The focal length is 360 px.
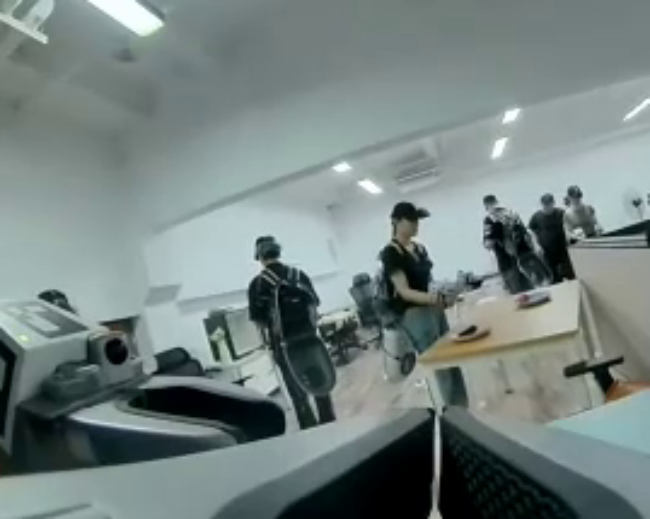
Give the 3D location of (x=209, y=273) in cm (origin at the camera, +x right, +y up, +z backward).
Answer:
(-125.2, -16.1, -405.2)

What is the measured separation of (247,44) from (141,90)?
1.128 meters

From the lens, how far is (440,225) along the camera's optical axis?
4.813 m

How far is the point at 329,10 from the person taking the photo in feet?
8.475

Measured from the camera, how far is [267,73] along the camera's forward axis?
2.850 meters

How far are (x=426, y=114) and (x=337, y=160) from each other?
0.770m

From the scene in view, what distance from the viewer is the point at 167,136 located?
3284 millimetres

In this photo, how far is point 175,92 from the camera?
10.457 feet

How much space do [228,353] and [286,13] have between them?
3154 mm

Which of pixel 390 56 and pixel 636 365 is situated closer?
pixel 636 365

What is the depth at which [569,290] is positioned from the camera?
76.32 inches

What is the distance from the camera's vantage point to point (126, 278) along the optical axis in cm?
326.5

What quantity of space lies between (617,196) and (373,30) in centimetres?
396.9

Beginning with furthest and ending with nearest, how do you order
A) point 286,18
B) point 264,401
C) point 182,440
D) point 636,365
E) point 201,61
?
point 201,61
point 286,18
point 636,365
point 264,401
point 182,440

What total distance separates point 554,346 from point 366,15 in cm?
267.2

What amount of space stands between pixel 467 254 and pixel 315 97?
3.080m

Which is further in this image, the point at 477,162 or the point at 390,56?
the point at 477,162

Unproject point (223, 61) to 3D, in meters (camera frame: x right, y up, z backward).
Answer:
(-0.948, 1.662, -2.972)

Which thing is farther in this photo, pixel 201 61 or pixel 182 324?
pixel 182 324

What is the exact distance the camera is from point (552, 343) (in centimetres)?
134.1

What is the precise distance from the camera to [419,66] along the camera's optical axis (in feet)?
7.963

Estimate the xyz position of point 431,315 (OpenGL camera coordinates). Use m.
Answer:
(0.705, -0.388, -2.389)

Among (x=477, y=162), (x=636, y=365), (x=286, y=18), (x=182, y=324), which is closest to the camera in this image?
(x=636, y=365)
